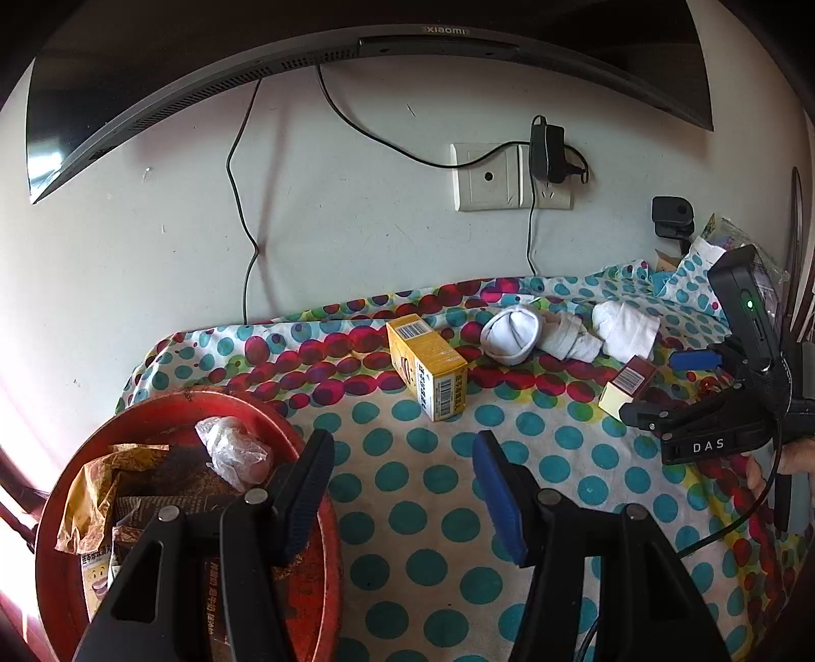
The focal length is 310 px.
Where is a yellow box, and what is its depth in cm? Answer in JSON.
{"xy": [426, 373], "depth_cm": 22.6}
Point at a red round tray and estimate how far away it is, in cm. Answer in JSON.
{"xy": [316, 585], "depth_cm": 14.4}
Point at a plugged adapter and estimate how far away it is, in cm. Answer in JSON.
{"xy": [548, 150], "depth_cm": 26.8}
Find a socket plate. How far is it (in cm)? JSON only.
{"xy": [491, 175], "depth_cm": 32.1}
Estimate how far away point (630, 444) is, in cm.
19.6
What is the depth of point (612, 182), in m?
0.343
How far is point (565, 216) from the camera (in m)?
0.371
